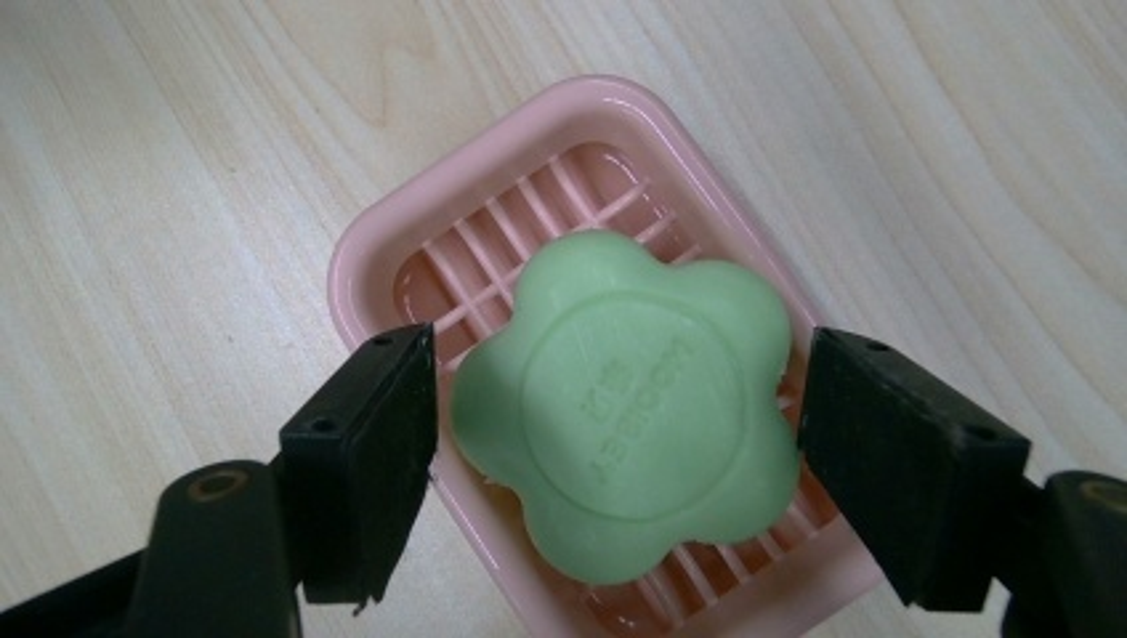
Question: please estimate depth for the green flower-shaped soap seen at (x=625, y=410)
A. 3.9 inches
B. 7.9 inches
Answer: A

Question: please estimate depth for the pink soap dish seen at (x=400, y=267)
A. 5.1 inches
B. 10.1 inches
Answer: A

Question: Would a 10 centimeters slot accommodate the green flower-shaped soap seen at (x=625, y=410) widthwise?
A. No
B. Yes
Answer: B

